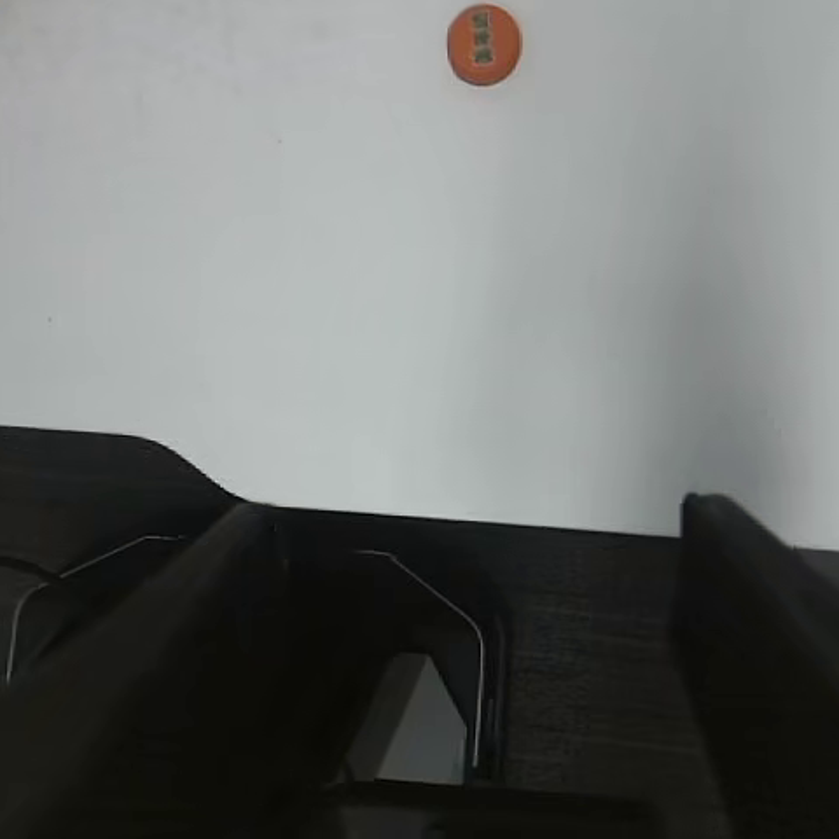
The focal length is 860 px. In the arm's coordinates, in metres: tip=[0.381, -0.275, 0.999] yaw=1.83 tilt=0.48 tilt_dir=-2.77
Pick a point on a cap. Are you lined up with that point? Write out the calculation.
Cap: at (481, 41)
Spot straight below the gripper: (505, 480)
Error right in the image ≈ -0.007 m
Error up in the image ≈ 0.172 m
Image right, in the arm's axes = (cos(yaw), sin(yaw)) = (cos(1.83), sin(1.83)) = (-0.256, 0.967)
Image up, in the arm's axes = (-sin(yaw), cos(yaw)) = (-0.967, -0.256)
Move = error right · image right + error up · image up = -0.007 · (-0.256, 0.967) + 0.172 · (-0.967, -0.256) = (-0.165, -0.051) m
New position = tip + move = (0.381, -0.275) + (-0.165, -0.051) = (0.216, -0.326) m
Length of the move = √((-0.165)² + (-0.051)²) = 0.173 m
Lined up (within 0.02 m)? 0.173 ≥ 0.02, so no
